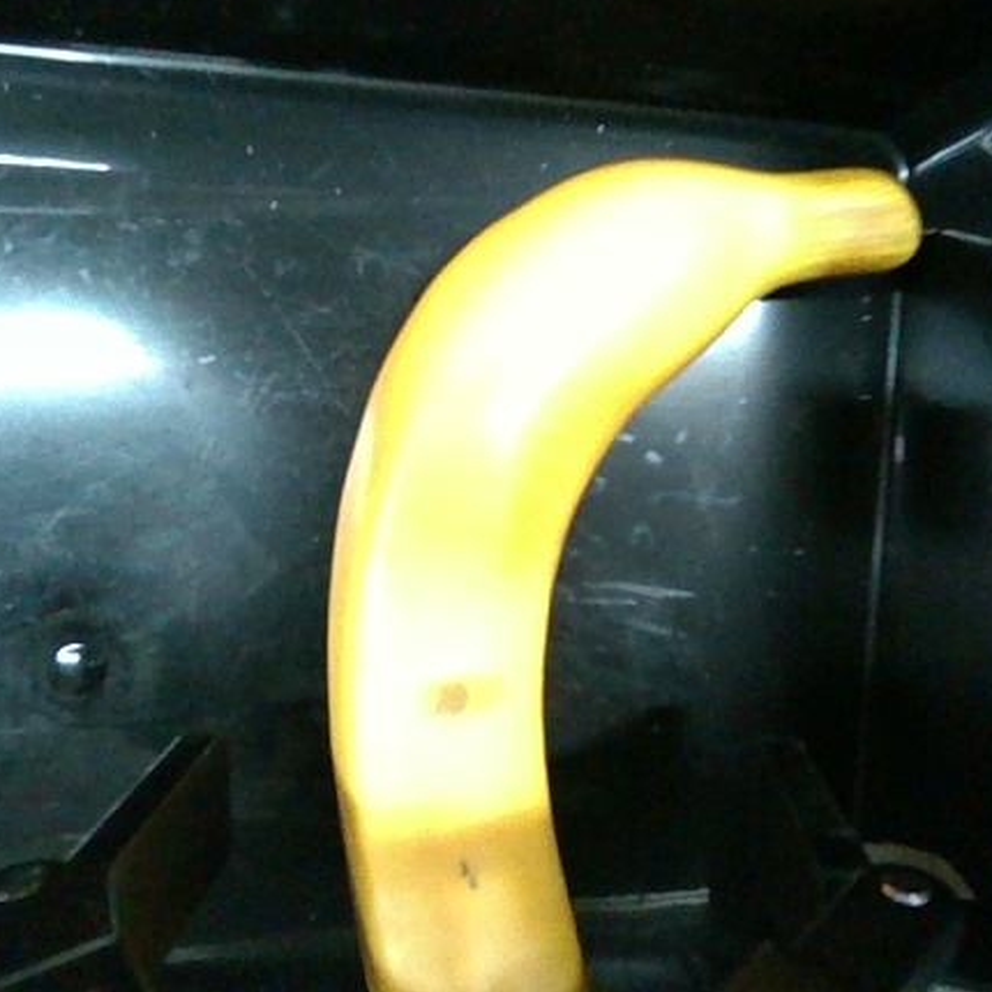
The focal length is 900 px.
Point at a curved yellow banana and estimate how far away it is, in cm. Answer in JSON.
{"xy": [577, 303], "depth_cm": 13.2}
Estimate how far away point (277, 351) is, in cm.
16.0
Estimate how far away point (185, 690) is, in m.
0.161
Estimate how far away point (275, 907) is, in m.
0.164
